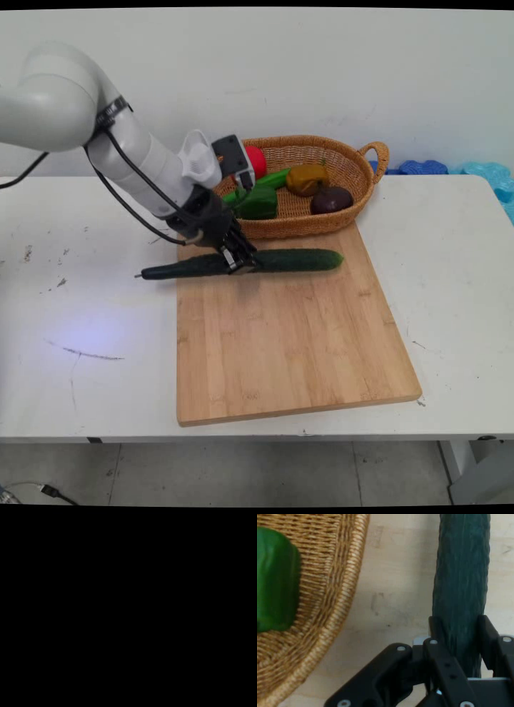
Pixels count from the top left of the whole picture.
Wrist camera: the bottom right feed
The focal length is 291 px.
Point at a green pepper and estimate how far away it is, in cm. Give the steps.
Pixel: (273, 579)
Opposite edges: (279, 532), (279, 630)
Size in the image = 630 - 532 = 98 px
Real size ≈ 8.0 cm
Depth = focal length · real size / size in the image = 291 · 8.0 / 98 = 23.8 cm
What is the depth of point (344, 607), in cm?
20.3
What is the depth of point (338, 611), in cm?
20.0
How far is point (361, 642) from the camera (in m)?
0.269
